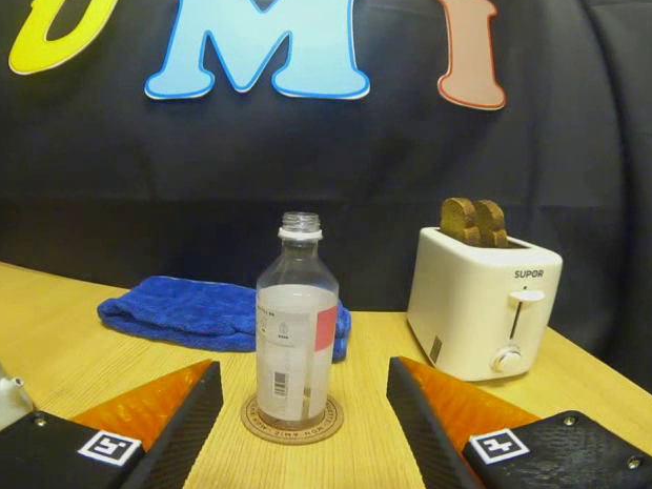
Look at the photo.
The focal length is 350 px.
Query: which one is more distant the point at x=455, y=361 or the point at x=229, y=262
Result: the point at x=229, y=262
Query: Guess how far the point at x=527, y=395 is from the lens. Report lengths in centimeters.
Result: 28.1 cm
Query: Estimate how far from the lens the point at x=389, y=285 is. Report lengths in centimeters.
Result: 54.5 cm
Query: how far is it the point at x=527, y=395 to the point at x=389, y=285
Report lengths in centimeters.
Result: 30.9 cm
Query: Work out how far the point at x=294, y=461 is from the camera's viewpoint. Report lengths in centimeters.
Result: 20.9 cm
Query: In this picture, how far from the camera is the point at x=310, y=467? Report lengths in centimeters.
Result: 20.3 cm
